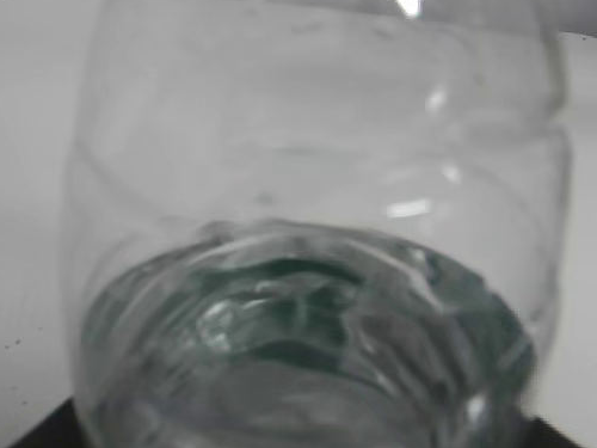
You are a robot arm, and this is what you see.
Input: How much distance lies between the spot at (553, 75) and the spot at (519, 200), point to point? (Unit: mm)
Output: My estimate is 216mm.
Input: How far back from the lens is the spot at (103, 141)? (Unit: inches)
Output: Its depth is about 12.9in.
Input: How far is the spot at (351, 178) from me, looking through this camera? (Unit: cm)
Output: Close to 32.1cm.
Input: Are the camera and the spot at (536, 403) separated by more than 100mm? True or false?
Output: True.
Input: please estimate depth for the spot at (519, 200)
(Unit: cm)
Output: Approximately 31.7cm.
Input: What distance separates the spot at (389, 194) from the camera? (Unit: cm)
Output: 31.2cm from the camera.
